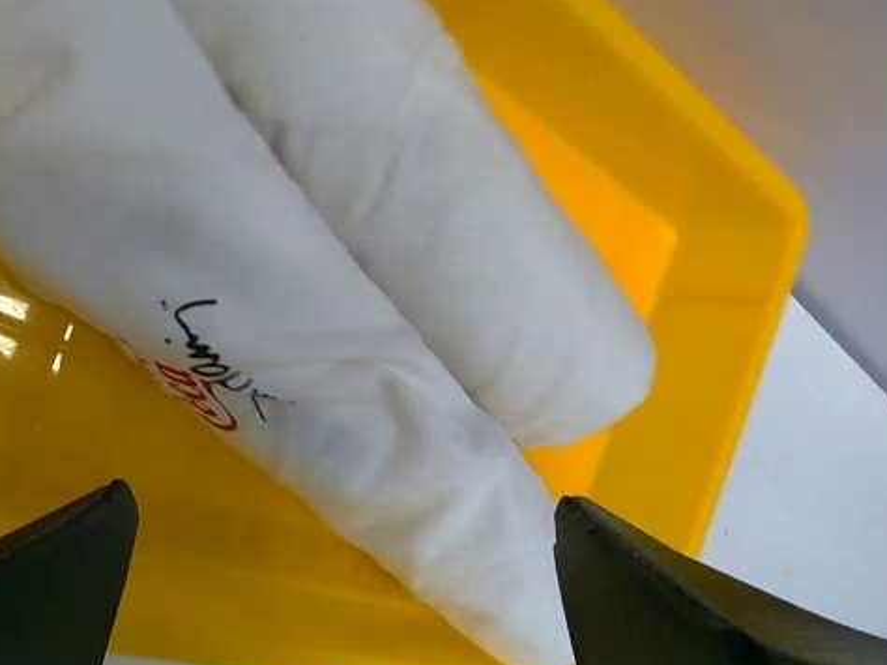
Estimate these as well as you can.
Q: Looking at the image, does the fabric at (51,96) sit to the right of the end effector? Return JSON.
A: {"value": false}
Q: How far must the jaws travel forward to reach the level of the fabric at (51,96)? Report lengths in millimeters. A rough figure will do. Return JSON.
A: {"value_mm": 77}
